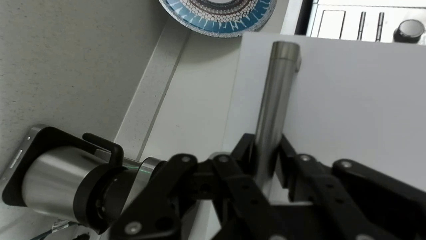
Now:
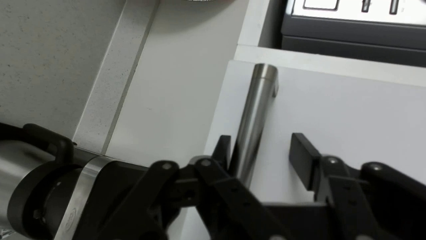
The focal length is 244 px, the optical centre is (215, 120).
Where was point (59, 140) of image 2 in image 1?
[113, 146]
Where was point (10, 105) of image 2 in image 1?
[69, 118]
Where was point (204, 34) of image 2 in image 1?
[226, 64]
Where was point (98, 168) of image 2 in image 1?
[152, 166]
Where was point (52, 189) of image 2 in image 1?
[109, 184]
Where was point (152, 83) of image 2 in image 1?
[181, 104]
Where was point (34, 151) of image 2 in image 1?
[92, 155]
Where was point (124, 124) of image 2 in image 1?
[155, 139]
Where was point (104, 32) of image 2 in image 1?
[142, 61]
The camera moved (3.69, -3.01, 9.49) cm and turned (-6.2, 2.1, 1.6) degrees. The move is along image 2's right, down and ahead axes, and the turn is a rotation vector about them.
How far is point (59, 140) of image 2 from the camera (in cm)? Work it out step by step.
Same point in image 1: (113, 146)
Lens distortion: small
Corrected for the turn = (113, 146) rotated by (6.2, -2.1, -1.6) degrees = (103, 123)
Parallax in x = 103 - 59 = 44 px
Pixels from centre = 103 - 215 = -112 px
Depth = (focal length × move right - pixels from centre × move ahead) / parallax = (244 × 3.69 - (-112) × 9.49) / 44 = (900.36 - (-1062.88)) / 44 = 1963.24 / 44 = 44.6 cm
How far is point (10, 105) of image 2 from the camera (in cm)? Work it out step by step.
Same point in image 1: (69, 118)
Lens distortion: small
Corrected for the turn = (69, 118) rotated by (6.2, -2.1, -1.6) degrees = (55, 95)
Parallax in x = 55 - 10 = 45 px
Pixels from centre = 55 - 215 = -160 px
Depth = (focal length × move right - pixels from centre × move ahead) / parallax = (244 × 3.69 - (-160) × 9.49) / 45 = (900.36 - (-1518.4)) / 45 = 2418.76 / 45 = 53.8 cm
